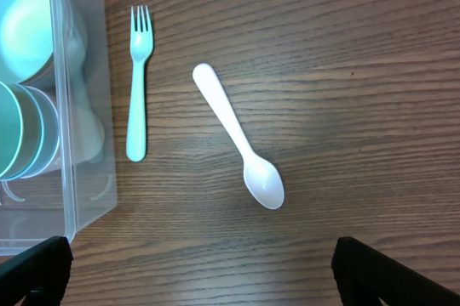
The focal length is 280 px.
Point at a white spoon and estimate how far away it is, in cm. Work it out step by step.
Location: (261, 177)
Edges: (204, 64), (276, 207)
Apparent span = sqrt((276 - 204)^2 + (207 - 64)^2) = 160 px
Physical span ≈ 15.8 cm
Distance = focal length * physical span / apparent span = 280 * 15.8 / 160 = 27.6 cm
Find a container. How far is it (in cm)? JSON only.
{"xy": [51, 202], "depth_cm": 32.5}
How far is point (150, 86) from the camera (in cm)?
29.6
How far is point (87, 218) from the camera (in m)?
0.26
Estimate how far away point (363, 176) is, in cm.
25.8
